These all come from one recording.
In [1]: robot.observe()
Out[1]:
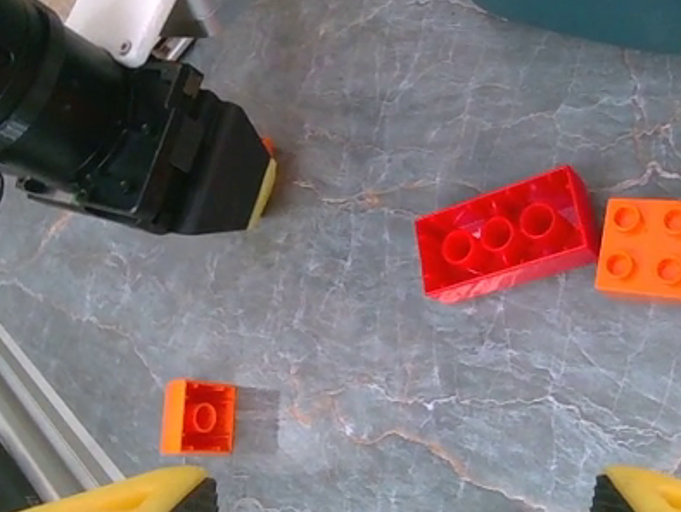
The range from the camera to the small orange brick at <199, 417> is 12.5 inches.
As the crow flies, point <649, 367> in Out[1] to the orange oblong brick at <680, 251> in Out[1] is 1.6 inches.
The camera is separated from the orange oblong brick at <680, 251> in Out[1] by 8.0 inches.
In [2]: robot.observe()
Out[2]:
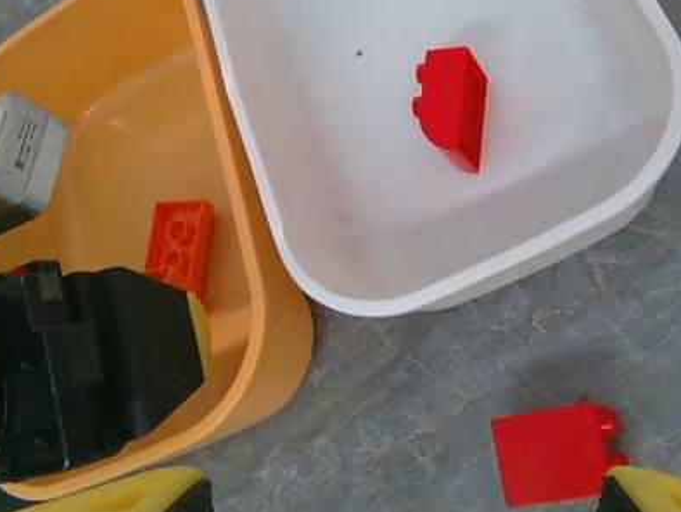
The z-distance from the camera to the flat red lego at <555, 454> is 9.2 inches.
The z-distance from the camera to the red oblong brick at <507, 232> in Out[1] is 9.7 inches.
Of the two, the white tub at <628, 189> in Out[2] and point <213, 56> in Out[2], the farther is point <213, 56> in Out[2].
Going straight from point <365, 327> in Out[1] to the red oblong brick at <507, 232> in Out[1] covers 3.1 inches.
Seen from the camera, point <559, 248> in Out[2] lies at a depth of 9.0 inches.
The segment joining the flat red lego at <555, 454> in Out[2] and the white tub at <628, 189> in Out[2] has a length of 3.8 inches.
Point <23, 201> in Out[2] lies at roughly 9.5 inches from the camera.
